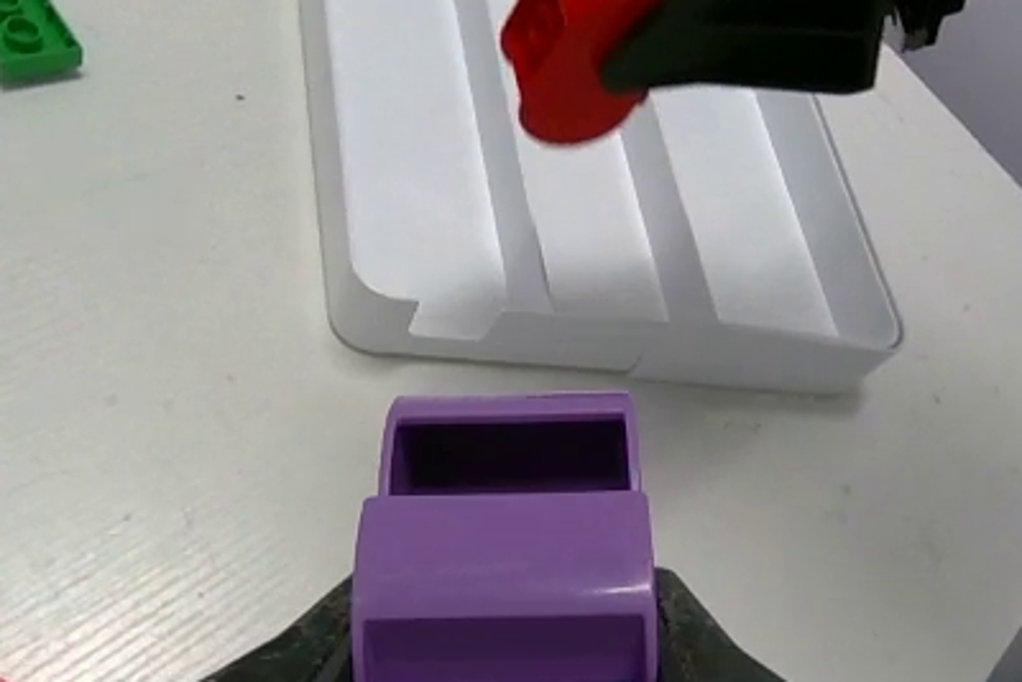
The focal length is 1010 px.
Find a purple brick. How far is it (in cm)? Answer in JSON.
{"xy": [502, 586], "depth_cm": 10.5}
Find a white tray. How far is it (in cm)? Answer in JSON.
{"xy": [693, 246], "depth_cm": 44.9}
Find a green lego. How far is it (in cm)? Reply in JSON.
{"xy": [24, 42], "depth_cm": 37.5}
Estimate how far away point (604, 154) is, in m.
0.501
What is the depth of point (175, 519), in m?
0.332
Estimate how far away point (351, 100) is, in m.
0.446
